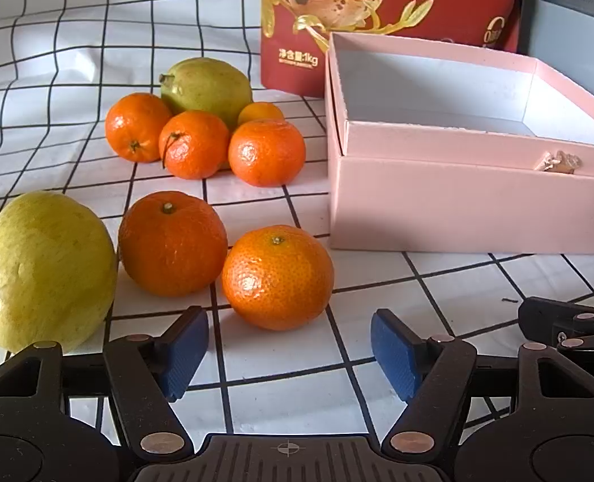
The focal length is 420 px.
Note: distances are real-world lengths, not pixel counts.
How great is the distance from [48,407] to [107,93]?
337 mm

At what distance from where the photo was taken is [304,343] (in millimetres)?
168

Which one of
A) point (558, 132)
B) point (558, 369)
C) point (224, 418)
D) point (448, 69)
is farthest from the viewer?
point (448, 69)

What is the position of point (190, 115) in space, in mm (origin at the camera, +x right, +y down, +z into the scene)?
(-64, -75, 244)

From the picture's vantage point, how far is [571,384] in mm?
74

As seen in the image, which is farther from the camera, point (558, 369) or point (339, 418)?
point (339, 418)

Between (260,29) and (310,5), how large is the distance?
0.058 metres

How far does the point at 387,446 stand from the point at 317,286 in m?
0.095

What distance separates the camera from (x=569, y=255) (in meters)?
0.210

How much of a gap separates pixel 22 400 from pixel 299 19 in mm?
363

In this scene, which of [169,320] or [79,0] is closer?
[169,320]

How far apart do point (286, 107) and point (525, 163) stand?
232 millimetres

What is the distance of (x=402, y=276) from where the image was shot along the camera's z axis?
198mm

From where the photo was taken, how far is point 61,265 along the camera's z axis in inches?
5.19

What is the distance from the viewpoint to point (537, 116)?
1.077 ft

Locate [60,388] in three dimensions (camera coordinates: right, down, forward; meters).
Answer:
(-0.047, 0.030, 0.072)

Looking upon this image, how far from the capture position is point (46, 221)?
0.133 m

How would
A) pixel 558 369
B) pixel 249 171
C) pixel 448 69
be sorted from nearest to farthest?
pixel 558 369 < pixel 249 171 < pixel 448 69

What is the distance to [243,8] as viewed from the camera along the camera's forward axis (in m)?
0.388

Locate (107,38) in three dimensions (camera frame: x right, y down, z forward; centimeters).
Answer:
(-17.3, -18.4, 33.0)

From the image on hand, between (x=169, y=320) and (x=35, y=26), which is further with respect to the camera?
(x=35, y=26)

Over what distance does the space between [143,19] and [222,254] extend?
310 millimetres

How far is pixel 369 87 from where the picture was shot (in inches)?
13.48
